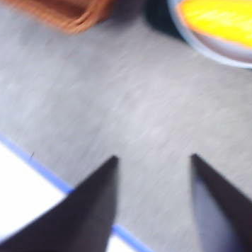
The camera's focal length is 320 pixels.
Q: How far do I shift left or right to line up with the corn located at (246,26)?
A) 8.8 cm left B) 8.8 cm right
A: B
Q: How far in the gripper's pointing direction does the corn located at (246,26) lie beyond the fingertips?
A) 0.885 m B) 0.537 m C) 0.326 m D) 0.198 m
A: D
